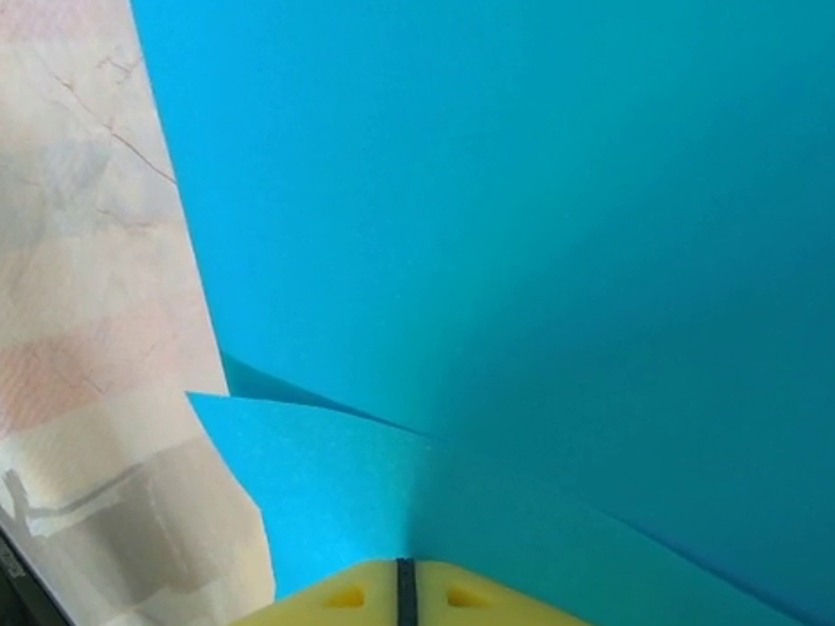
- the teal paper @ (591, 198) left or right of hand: Right
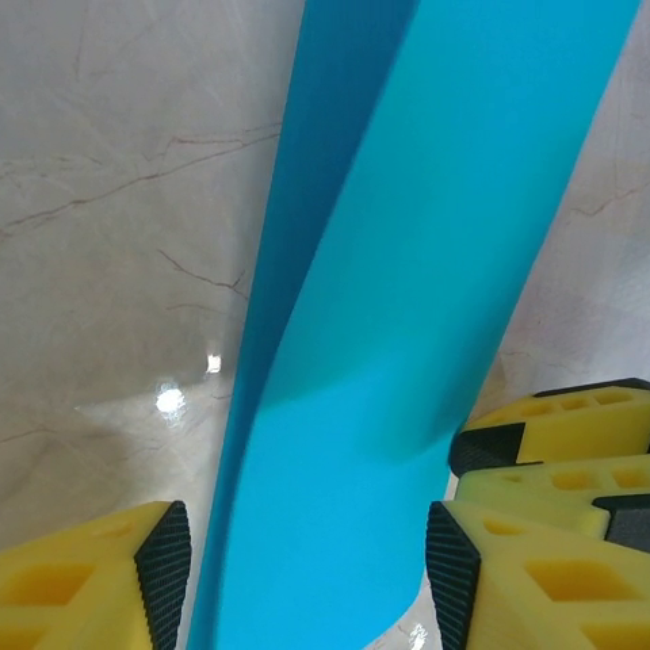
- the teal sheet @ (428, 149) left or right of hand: Right
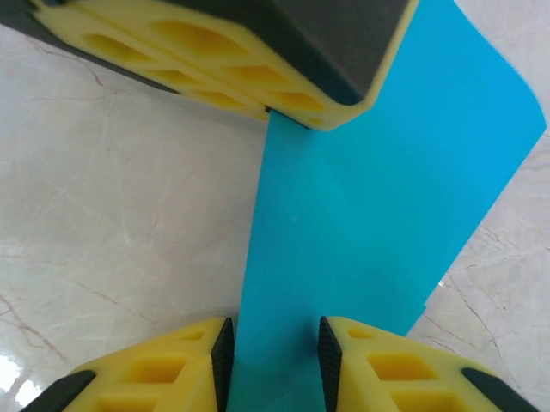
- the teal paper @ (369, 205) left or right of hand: Right
